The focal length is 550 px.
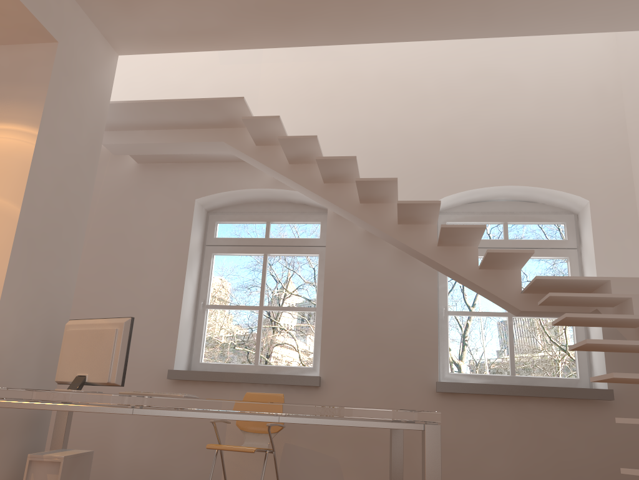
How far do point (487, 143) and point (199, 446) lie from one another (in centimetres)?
370

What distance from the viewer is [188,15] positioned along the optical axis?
3.99 meters

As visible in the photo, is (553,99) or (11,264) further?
(553,99)

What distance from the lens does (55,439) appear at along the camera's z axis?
138 inches

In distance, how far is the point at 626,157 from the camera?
488 cm

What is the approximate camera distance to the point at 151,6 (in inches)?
154

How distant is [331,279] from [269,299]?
93.1 inches

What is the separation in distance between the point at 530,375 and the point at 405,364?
254 cm

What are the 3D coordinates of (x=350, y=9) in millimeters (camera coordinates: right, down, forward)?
(215, -1597, 3844)

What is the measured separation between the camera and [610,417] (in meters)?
4.28

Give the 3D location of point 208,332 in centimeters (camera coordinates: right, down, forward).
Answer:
(-143, 119, 713)

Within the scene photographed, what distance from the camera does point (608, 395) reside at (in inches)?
167

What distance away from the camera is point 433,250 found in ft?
13.8

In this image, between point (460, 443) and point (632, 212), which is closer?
point (460, 443)

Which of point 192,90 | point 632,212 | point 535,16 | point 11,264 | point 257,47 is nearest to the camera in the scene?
point 11,264

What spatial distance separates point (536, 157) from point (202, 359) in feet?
11.8

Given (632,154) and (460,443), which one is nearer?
(460,443)

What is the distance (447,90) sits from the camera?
5.33 m

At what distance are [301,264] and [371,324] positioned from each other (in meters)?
2.59

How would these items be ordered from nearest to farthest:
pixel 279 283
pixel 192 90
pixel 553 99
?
pixel 553 99 < pixel 192 90 < pixel 279 283

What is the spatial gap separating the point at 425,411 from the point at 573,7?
2866mm

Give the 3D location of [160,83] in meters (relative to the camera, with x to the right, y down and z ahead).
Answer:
(-1.68, -1.65, 5.85)

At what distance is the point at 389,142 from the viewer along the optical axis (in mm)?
5261
